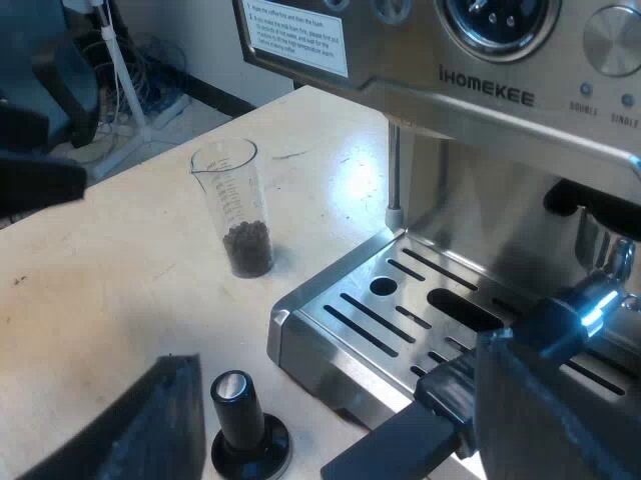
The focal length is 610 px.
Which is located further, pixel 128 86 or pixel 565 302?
pixel 128 86

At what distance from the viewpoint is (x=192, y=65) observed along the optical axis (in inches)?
94.66

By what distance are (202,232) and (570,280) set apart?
0.349 metres

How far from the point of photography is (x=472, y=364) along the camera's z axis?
228 millimetres

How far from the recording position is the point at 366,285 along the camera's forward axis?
426 mm

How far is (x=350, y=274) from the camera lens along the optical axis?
1.433 ft

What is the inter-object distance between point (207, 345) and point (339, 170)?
0.854ft

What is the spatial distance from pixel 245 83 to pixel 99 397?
1.877 meters

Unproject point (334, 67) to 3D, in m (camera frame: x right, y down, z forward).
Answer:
(0.002, -0.080, 0.265)

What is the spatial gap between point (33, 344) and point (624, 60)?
475 millimetres

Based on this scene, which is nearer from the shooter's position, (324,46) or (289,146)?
(324,46)

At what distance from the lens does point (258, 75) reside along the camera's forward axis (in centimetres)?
209.7

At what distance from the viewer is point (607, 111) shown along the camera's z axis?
18.0 cm

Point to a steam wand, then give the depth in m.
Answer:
(394, 170), 0.412 m

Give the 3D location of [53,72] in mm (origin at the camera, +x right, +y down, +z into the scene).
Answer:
(-556, -362, 1246)

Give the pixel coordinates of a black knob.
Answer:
(240, 420)

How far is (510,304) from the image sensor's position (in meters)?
0.398

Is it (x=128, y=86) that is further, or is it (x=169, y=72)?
(x=169, y=72)

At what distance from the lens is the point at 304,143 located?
703 mm
